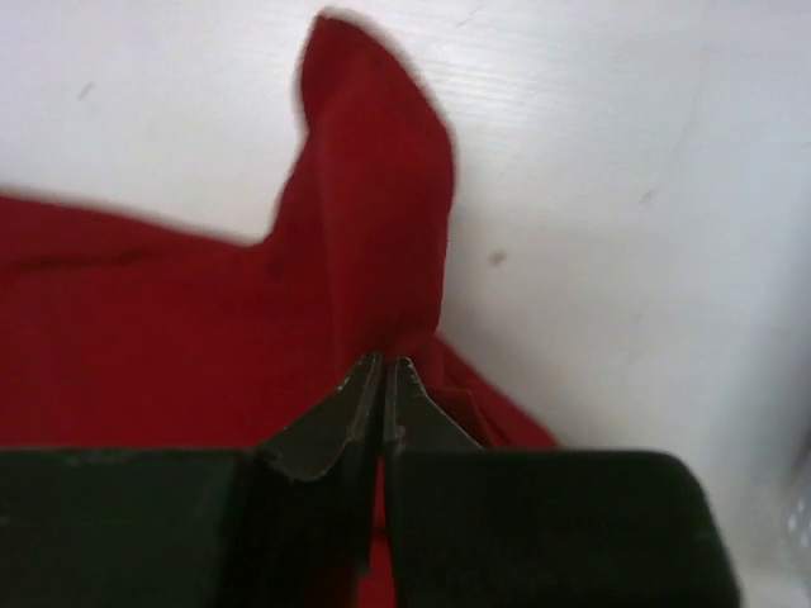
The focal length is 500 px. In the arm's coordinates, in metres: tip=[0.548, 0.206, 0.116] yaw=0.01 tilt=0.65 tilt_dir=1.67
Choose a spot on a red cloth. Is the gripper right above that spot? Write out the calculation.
Red cloth: pixel (147, 335)
Going straight down, the gripper lands at: (399, 324)
Gap right in the picture: about -0.135 m
Gap up in the picture: about -0.022 m
Picture right, in the arm's axes = (cos(yaw), sin(yaw)) = (cos(0.01), sin(0.01)) = (1.000, 0.010)
Picture up, in the arm's axes = (-sin(yaw), cos(yaw)) = (-0.010, 1.000)
Move = gap right * picture right + gap up * picture up = -0.135 * (1.000, 0.010) + (-0.022) * (-0.010, 1.000) = (-0.135, -0.023) m
New position = tip + move = (0.548, 0.206) + (-0.135, -0.023) = (0.413, 0.183) m
Distance to move = sqrt((-0.135)^2 + (-0.023)^2) = 0.137 m
Lined up (within 0.02 m)? 0.137 >= 0.02, so no
